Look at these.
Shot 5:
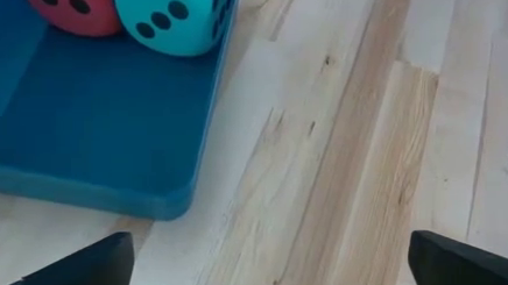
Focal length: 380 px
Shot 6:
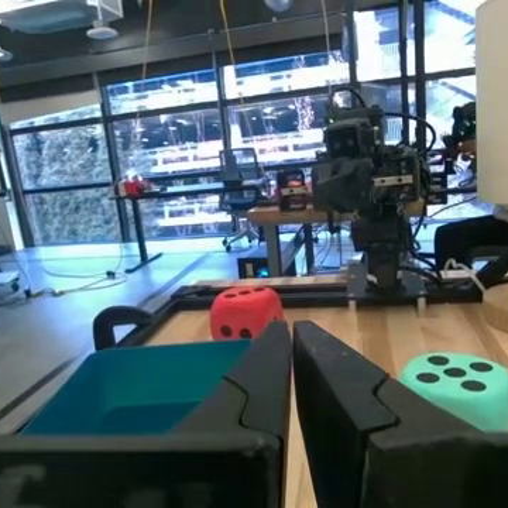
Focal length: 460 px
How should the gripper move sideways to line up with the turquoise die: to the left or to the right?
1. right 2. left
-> 1
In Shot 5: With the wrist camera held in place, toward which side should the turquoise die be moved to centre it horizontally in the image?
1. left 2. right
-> 2
